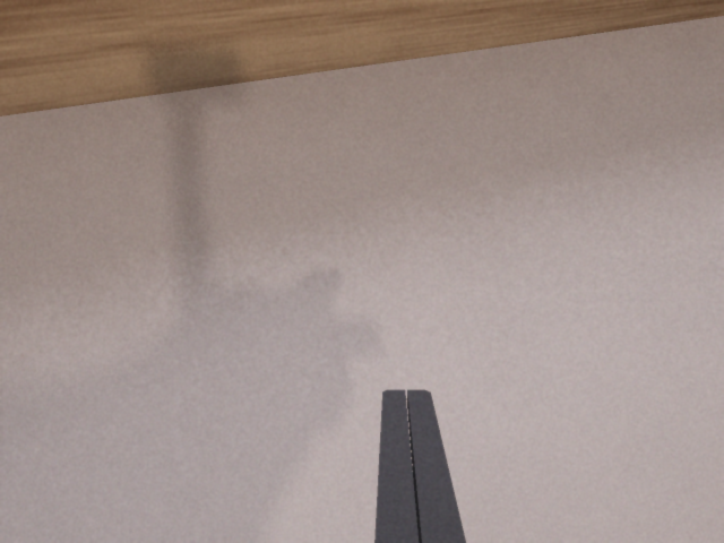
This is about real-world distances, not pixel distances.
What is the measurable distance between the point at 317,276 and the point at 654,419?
16.4cm

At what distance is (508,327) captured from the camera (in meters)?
0.232

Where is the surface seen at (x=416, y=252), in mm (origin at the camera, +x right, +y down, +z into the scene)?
(28, -10, 251)

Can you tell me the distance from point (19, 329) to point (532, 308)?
0.231m

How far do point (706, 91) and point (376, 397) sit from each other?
1.121ft

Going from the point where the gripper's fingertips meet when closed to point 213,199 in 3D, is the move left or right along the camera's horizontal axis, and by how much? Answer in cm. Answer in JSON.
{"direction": "left", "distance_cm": 9.0}

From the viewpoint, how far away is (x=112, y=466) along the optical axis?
183 mm

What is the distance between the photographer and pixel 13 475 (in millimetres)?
178

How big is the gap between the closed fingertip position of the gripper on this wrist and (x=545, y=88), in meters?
0.282

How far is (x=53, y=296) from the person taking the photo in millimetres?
218

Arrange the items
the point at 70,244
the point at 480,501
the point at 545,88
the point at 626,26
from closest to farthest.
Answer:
the point at 480,501 < the point at 70,244 < the point at 545,88 < the point at 626,26

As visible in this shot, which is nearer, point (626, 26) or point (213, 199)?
point (213, 199)

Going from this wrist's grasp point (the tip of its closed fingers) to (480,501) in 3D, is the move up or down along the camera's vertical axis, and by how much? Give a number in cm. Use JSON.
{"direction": "down", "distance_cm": 5.4}

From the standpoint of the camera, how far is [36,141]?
0.874 feet

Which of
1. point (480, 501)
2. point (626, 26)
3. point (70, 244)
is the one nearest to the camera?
point (480, 501)

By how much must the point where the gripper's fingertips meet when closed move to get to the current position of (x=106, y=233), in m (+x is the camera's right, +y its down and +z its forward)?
(-0.137, -0.053, 0.101)

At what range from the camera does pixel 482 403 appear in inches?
8.28

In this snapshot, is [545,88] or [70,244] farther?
[545,88]

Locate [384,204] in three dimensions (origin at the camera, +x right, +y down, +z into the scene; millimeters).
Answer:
(12, -37, 267)

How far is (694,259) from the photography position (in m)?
0.267

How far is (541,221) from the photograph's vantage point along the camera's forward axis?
10.68 inches

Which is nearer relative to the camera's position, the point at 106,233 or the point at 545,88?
the point at 106,233

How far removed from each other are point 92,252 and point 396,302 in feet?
0.480

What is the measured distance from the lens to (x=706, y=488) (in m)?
0.200

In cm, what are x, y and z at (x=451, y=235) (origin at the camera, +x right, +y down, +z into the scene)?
(4.8, -1.9, 25.9)

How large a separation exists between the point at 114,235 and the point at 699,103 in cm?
39.0

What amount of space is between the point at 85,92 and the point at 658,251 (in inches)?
14.07
